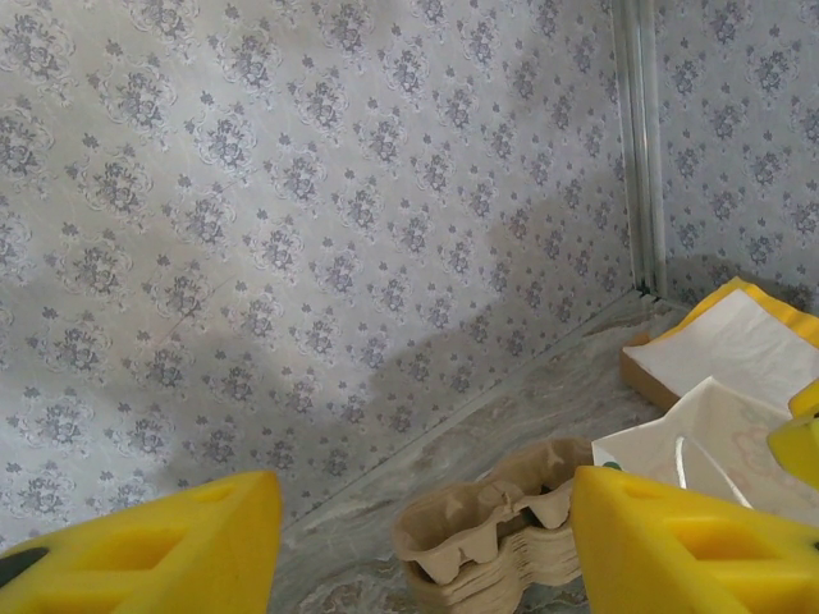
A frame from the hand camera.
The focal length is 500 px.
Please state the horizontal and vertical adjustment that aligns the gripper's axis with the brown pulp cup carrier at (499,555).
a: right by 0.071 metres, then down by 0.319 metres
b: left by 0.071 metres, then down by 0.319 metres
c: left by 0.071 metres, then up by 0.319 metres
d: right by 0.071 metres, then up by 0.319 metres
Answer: a
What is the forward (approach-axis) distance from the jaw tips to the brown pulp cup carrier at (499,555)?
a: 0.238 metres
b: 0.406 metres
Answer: a
